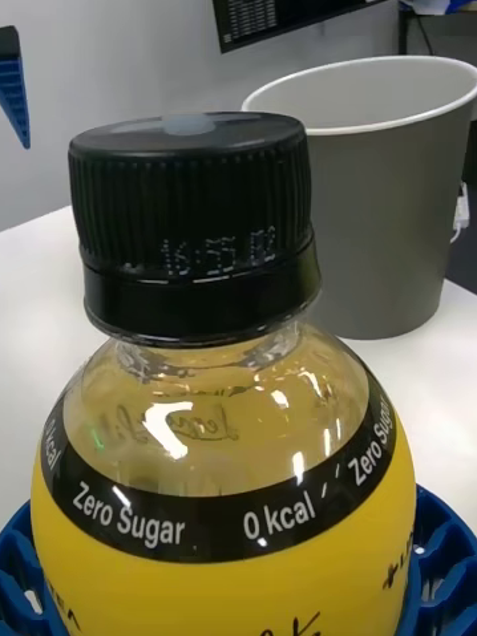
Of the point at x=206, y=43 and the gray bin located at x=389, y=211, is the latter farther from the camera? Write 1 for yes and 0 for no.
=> 0
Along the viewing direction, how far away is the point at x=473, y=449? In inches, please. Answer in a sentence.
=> The point at x=473, y=449 lies at roughly 16.4 inches from the camera.
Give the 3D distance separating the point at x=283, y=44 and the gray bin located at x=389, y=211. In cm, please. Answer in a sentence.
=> The gray bin located at x=389, y=211 lies at a distance from the point at x=283, y=44 of about 186.2 centimeters.
